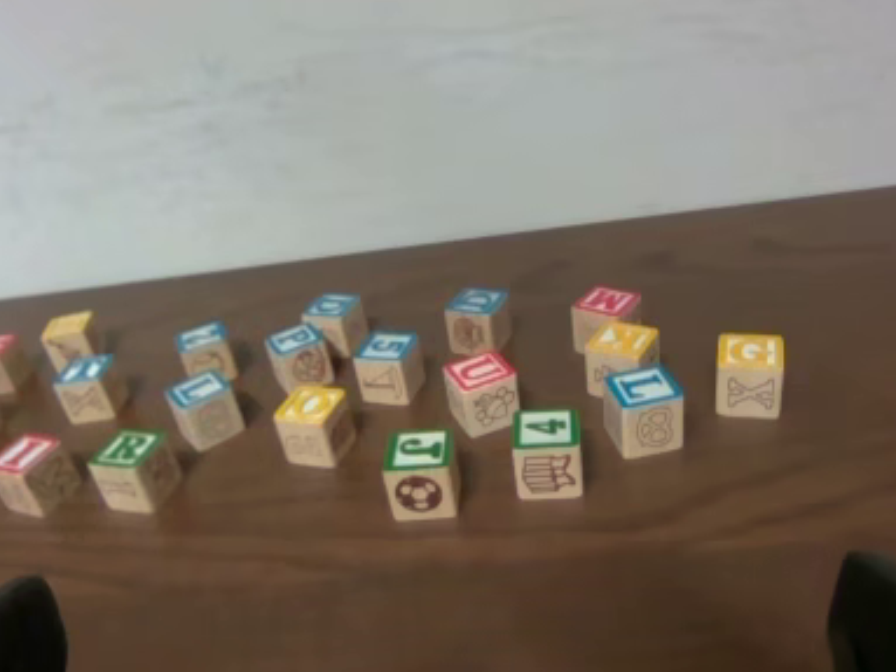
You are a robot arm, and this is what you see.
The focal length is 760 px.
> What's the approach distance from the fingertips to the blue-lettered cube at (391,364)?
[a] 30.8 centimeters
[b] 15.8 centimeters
a
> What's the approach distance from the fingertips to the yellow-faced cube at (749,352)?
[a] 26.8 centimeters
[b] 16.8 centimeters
a
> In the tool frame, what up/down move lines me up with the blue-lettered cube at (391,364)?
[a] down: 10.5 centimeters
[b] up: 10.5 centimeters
a
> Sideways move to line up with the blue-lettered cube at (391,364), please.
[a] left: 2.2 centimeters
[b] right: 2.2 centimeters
a
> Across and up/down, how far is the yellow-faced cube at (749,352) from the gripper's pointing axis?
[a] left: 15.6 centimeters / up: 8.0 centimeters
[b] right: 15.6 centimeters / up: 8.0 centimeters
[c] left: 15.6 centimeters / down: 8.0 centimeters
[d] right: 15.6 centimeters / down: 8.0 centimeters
d
